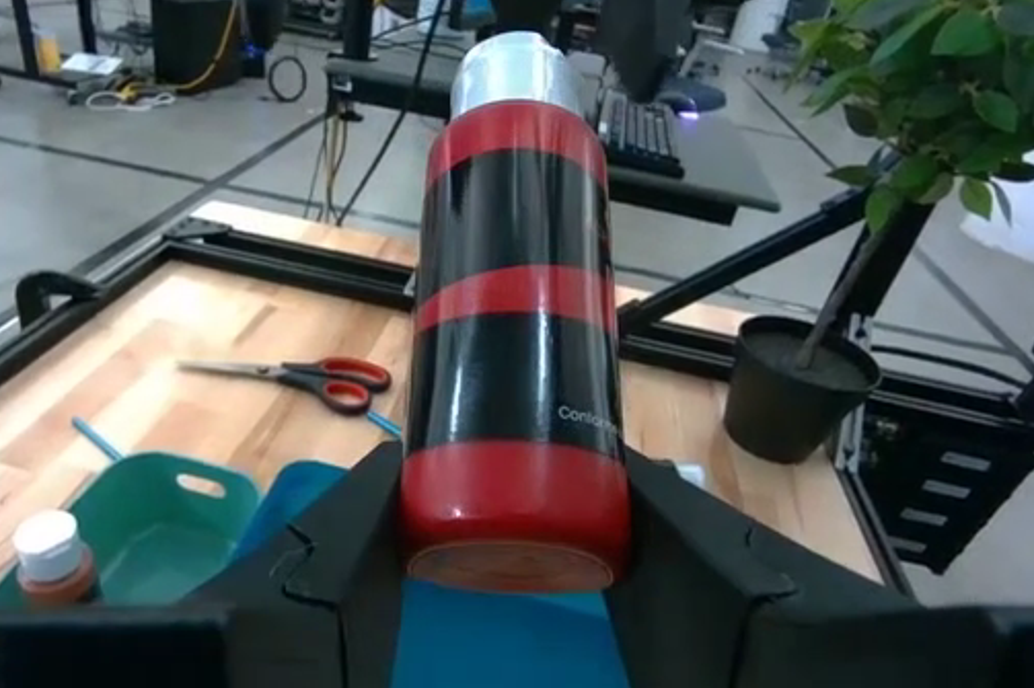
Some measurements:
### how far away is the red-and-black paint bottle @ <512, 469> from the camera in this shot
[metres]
Approximately 0.079m.

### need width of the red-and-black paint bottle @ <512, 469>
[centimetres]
Roughly 2.9cm.

